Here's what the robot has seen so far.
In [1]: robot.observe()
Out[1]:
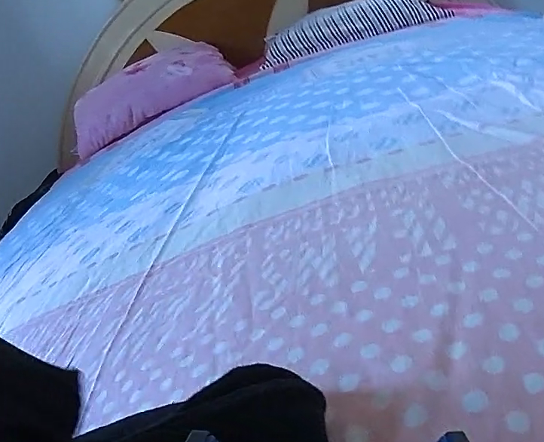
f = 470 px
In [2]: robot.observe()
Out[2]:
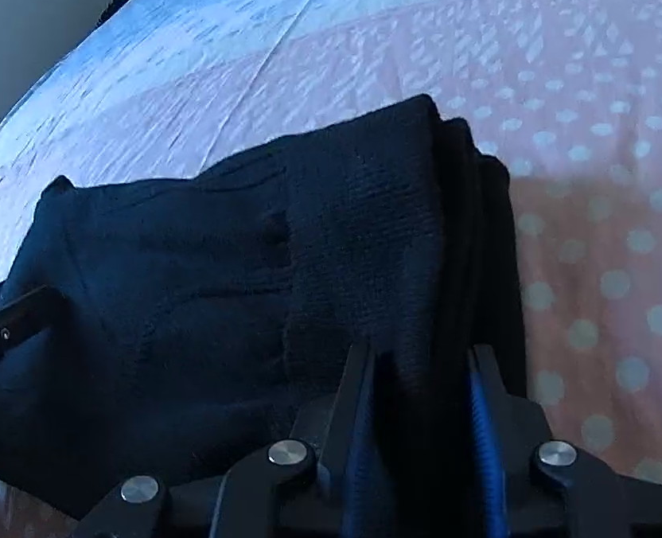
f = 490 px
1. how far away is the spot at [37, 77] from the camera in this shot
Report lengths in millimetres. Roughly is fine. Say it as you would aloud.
One thousand five hundred ninety millimetres
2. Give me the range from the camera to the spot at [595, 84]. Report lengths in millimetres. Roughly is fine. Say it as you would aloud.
One hundred ninety-eight millimetres
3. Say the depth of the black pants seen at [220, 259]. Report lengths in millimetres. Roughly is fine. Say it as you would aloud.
One hundred eighty-five millimetres
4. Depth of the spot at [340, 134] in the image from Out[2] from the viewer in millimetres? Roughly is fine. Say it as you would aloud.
One hundred sixty-six millimetres
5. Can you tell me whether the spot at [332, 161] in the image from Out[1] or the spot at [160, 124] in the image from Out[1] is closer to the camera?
The spot at [332, 161] in the image from Out[1]
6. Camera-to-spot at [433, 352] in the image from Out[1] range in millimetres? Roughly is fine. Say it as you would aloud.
One hundred ninety-three millimetres
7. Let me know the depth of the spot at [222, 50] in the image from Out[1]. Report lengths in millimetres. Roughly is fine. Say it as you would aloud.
One thousand seven hundred eighty-four millimetres
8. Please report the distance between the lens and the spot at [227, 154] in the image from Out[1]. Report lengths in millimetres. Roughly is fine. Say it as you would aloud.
Six hundred ninety-five millimetres
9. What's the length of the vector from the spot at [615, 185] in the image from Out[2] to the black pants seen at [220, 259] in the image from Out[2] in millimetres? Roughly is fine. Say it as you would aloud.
One hundred fifty-three millimetres
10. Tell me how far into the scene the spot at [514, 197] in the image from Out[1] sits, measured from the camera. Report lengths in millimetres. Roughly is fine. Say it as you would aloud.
Two hundred eighty-nine millimetres
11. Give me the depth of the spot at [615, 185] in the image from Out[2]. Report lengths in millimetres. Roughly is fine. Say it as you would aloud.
One hundred fifty-seven millimetres
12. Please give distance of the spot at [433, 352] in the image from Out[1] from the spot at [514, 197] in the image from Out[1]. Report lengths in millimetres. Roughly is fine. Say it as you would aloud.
One hundred fifty-six millimetres
